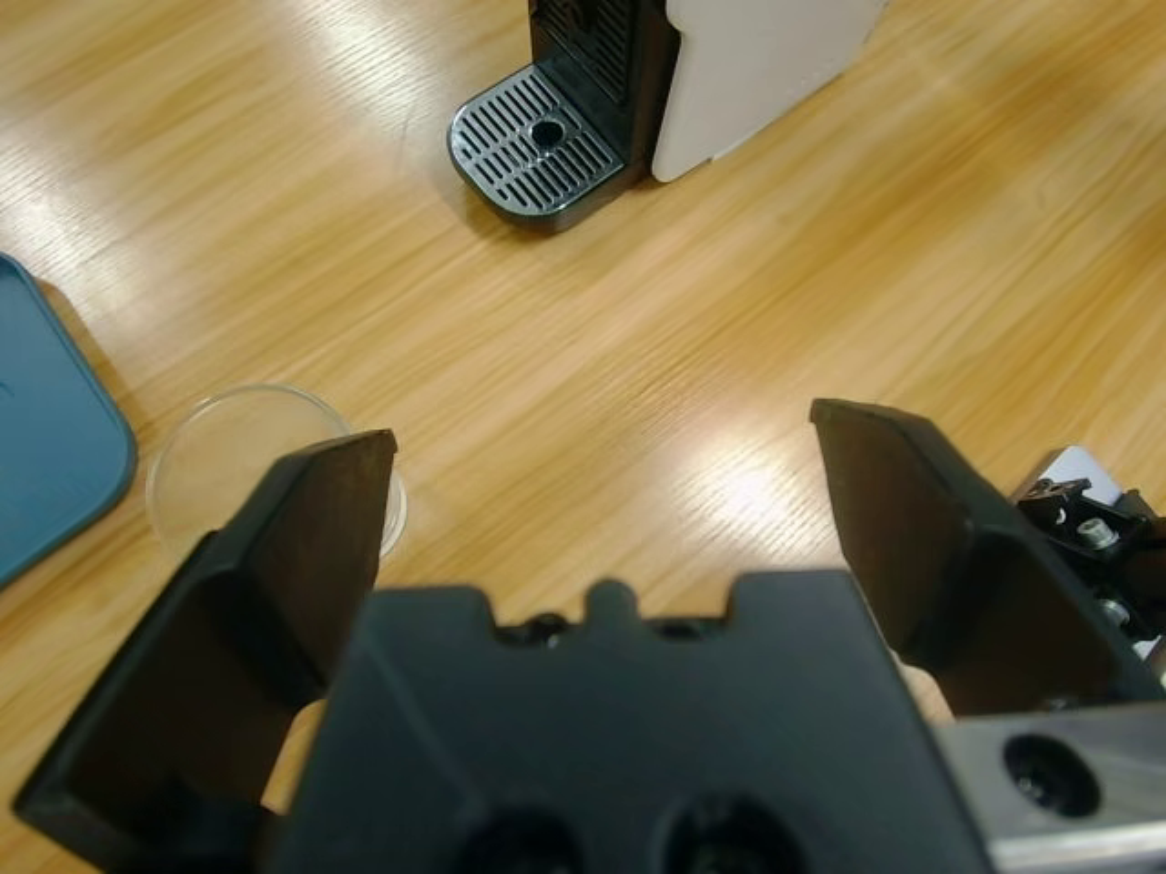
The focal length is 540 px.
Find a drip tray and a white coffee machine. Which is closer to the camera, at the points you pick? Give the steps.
Drip tray: pixel (523, 146), depth: about 29.8 cm
White coffee machine: pixel (638, 90), depth: about 25.6 cm
Depths: 25.6 < 29.8
Closer to the camera: white coffee machine
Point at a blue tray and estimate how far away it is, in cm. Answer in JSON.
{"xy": [66, 441], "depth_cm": 26.6}
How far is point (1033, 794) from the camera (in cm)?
4.8
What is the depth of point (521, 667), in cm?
5.2
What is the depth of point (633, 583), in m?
0.284
